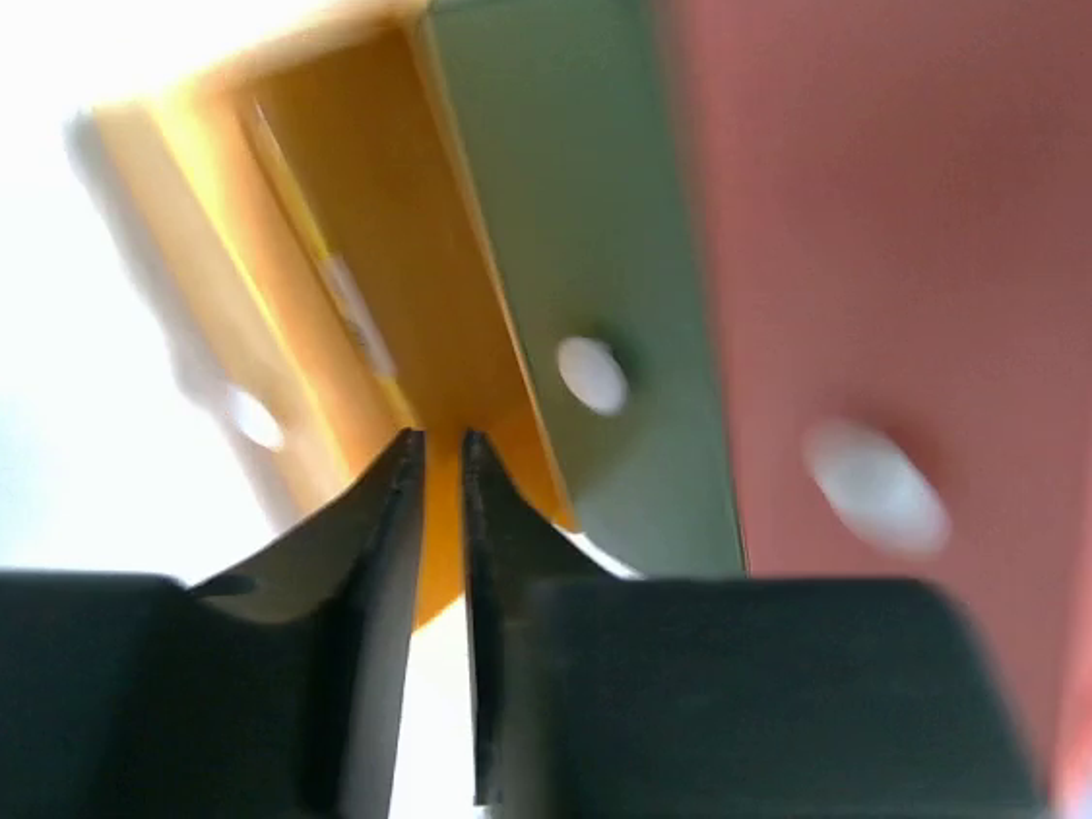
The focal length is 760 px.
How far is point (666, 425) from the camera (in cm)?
19.1
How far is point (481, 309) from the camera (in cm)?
30.7
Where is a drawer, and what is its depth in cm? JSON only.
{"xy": [889, 90], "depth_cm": 10.5}
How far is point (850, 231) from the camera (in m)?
0.121
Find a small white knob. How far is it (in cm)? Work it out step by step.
Pixel: (592, 373)
Opposite edges: (574, 339), (611, 414)
Size in the image = sqrt((611 - 574)**2 + (414 - 339)**2) = 84 px
Physical size ~ 2.2 cm
Depth = focal length * physical size / size in the image = 760 * 2.2 / 84 = 19.9 cm
